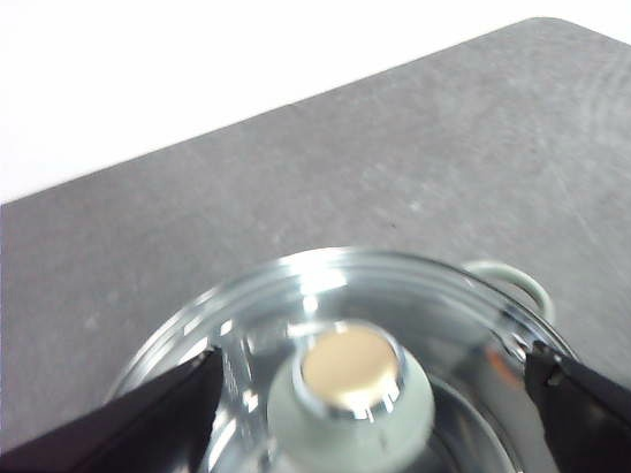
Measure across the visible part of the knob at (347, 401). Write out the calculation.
Real span ≈ 6.2 cm
Endpoints: (301, 350), (405, 467)
Span in the image = √((405 - 301)² + (467 - 350)²) = 157 px
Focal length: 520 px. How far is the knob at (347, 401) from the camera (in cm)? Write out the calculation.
Distance = focal length × real span / span in the image = 520 × 6.2 / 157 = 20.5 cm
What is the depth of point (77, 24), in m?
0.523
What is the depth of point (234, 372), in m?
0.306
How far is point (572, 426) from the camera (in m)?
0.110
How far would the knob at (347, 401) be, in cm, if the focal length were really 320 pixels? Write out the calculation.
Distance = focal length × real span / span in the image = 320 × 6.2 / 157 = 12.6 cm
